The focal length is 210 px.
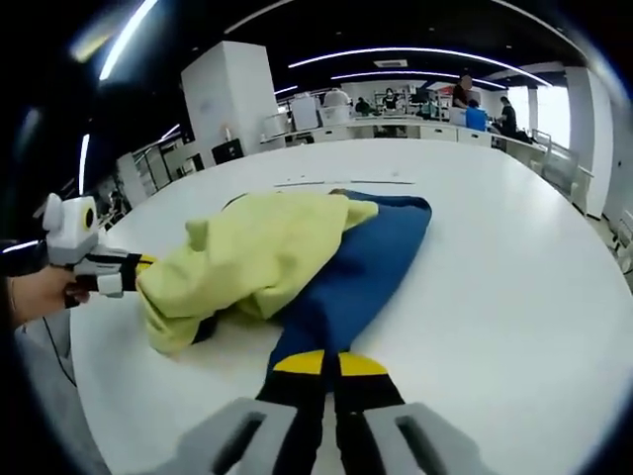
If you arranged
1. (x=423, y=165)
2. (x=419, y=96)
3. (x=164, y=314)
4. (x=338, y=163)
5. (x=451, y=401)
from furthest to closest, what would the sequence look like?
1. (x=419, y=96)
2. (x=338, y=163)
3. (x=423, y=165)
4. (x=164, y=314)
5. (x=451, y=401)

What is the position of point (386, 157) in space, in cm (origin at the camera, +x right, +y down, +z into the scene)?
(16.5, -26.5, 51.5)

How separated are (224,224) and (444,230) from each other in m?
0.23

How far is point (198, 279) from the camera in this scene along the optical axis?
12.5cm

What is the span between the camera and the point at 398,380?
0.10 m

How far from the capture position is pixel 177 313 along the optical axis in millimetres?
125

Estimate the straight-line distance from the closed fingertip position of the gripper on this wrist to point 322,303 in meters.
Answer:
0.03

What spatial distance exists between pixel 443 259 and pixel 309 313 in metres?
0.14

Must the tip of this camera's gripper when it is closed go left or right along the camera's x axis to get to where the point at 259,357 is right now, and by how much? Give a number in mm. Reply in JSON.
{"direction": "left", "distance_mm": 59}

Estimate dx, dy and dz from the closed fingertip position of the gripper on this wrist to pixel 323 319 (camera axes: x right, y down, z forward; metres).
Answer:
(-0.013, -0.016, -0.006)

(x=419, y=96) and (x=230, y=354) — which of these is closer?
(x=230, y=354)

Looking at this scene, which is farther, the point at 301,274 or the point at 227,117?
the point at 227,117

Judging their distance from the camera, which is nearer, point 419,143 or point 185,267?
point 185,267

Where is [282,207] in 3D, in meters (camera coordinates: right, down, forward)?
(-0.039, -0.042, 0.182)

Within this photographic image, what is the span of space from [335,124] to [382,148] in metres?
1.69

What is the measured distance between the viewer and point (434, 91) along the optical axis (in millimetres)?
3537

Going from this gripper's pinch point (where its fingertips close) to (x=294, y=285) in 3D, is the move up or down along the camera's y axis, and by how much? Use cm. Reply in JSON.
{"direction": "up", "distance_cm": 3.5}

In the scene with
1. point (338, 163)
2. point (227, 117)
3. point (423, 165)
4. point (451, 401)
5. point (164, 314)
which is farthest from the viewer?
point (227, 117)

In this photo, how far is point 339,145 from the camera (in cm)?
76.1

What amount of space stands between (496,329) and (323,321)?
0.13m

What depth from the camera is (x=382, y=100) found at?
4469mm

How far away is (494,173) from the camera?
0.36 meters

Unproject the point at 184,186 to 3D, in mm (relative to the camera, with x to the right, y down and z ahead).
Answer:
(-761, -364, 891)

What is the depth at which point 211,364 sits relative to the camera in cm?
12.7

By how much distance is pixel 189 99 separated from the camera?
191.9 centimetres

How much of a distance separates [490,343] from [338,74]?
7171mm

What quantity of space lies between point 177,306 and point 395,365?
0.514 ft
